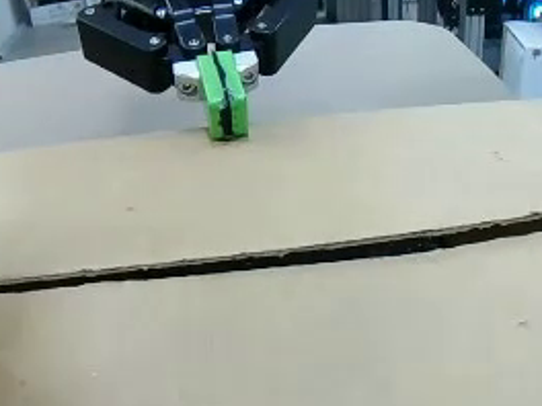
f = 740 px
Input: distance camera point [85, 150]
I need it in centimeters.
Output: The camera is 33.2 centimeters from point [85, 150].
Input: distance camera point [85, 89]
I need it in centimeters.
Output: The camera is 69.1 centimeters from point [85, 89].
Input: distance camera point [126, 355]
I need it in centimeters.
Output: The camera is 21.1 centimeters from point [126, 355].
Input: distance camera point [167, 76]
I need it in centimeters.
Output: The camera is 35.9 centimeters from point [167, 76].
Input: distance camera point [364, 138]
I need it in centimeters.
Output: The camera is 32.1 centimeters from point [364, 138].
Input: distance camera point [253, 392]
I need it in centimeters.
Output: The camera is 19.6 centimeters from point [253, 392].
